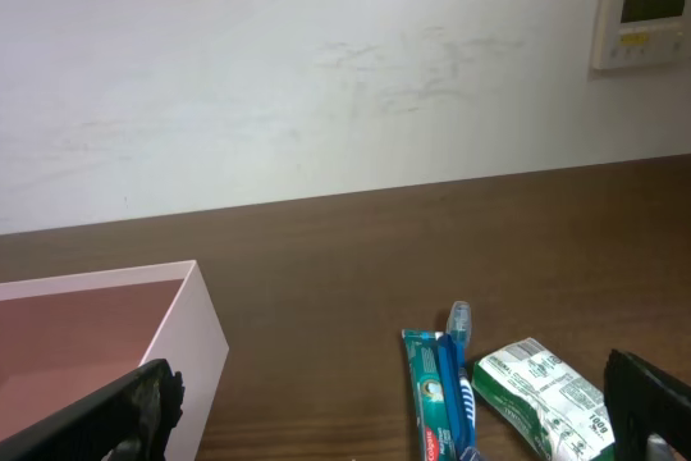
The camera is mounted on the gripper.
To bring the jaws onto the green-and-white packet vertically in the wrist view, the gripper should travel 124 millimetres down.
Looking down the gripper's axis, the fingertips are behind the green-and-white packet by 109 millimetres.
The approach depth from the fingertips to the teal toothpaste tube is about 191 millimetres.
